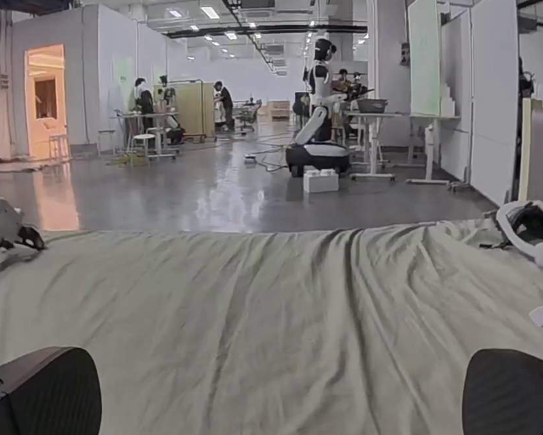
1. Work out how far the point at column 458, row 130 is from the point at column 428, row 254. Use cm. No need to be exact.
Somewhere around 322cm.
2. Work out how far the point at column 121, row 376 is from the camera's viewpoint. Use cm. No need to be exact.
It's about 47cm away.
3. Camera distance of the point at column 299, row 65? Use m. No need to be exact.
About 6.66m.
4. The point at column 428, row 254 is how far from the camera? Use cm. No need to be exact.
Approximately 83cm.
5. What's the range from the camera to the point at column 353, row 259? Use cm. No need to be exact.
Around 84cm.
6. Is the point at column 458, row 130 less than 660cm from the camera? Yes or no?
Yes
